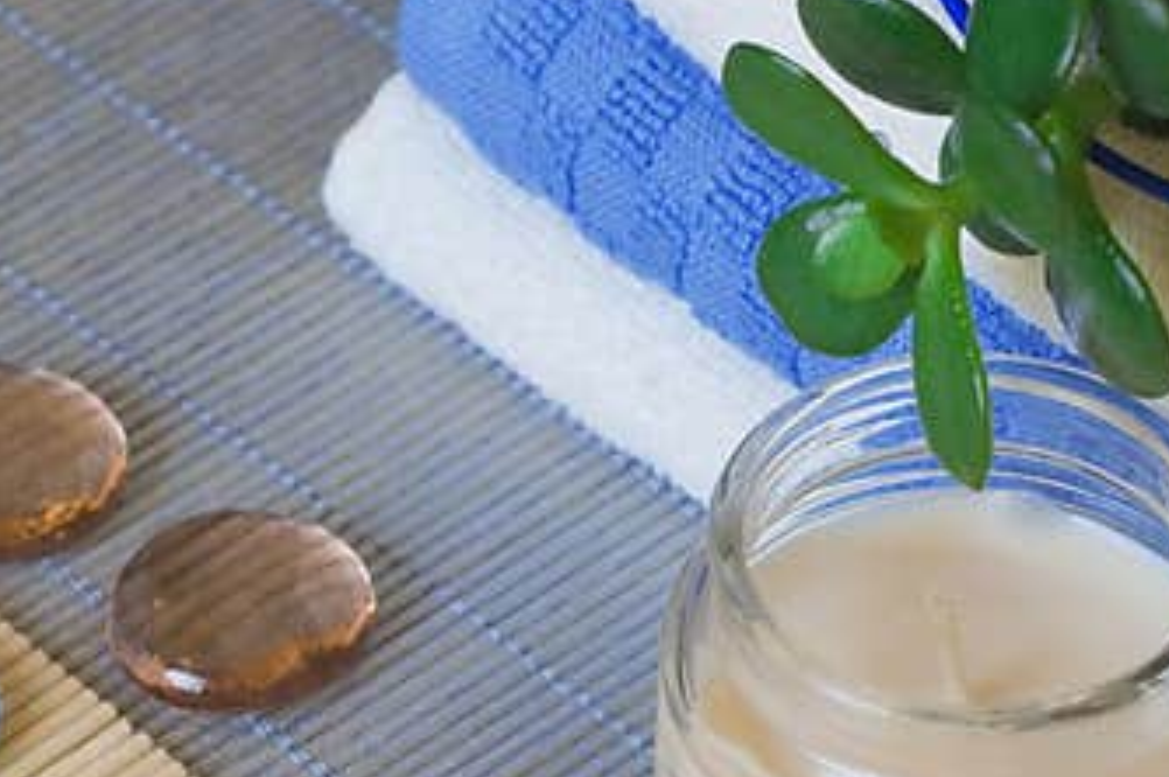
In reality, the amber glass pebble at (239, 610) is 31 millimetres wide.
The length of the green succulent leaf at (950, 365) is about 27 millimetres.
From the image, the width of the green succulent leaf at (950, 365) is estimated at 7 millimetres.
The green succulent leaf at (950, 365) has a depth from the camera of 670 millimetres.
The actual distance between the green succulent leaf at (950, 365) and the amber glass pebble at (239, 610) is close to 123 millimetres.
Looking through the camera, the amber glass pebble at (239, 610) is about 759 millimetres away.
